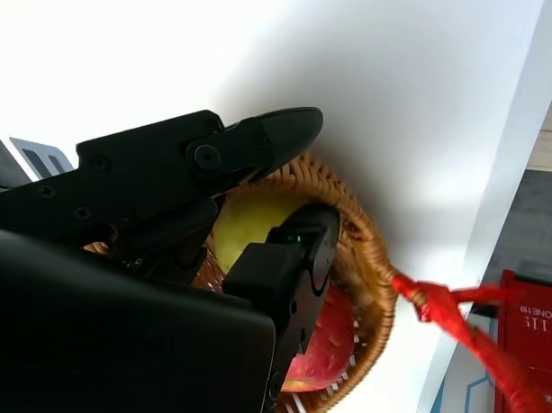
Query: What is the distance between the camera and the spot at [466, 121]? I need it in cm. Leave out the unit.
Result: 16.0
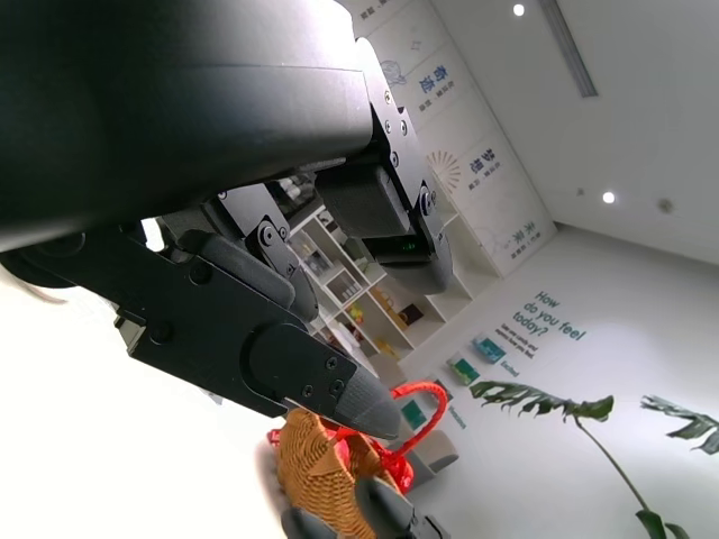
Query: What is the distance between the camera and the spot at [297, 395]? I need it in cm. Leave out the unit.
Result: 10.5
